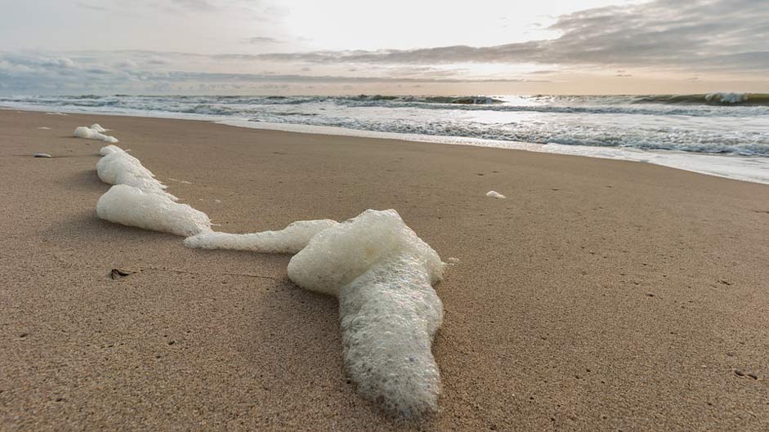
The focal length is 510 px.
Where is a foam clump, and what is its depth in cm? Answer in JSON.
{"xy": [380, 305], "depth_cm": 70.1}
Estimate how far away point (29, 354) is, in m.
0.594
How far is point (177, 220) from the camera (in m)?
1.021
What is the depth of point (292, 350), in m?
0.646
